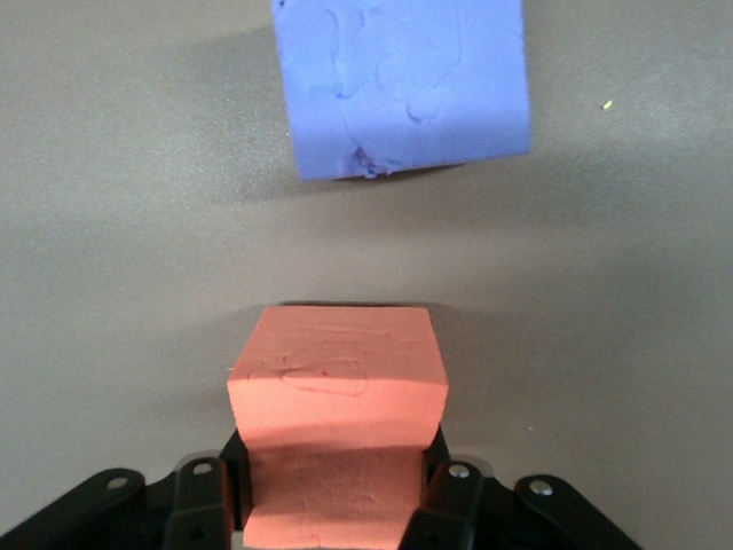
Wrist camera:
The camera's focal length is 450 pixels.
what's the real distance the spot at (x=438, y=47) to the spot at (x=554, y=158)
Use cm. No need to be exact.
Straight line: 8 centimetres.
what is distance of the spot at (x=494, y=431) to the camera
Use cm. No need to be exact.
Roughly 20 centimetres.
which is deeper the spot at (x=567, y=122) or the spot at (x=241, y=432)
The spot at (x=567, y=122) is further away.
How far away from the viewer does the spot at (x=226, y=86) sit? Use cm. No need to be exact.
Looks like 17 centimetres.
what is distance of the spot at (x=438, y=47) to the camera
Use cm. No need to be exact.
Roughly 11 centimetres from the viewpoint.
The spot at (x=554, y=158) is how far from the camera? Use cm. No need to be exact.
Estimated at 17 centimetres.
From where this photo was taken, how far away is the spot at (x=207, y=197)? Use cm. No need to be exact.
That's 18 centimetres.
